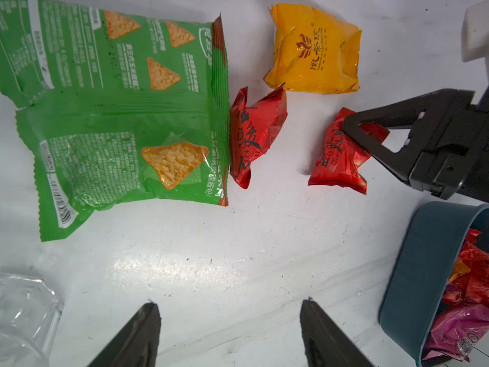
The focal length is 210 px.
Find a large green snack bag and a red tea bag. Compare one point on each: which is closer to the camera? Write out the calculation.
Large green snack bag: pixel (115, 83), depth ≈ 11.5 cm
Red tea bag: pixel (256, 122), depth ≈ 15.3 cm
Depths: 11.5 < 15.3
Closer: large green snack bag
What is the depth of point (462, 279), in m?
0.299
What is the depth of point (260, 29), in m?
0.183
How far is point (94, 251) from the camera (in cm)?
16.8
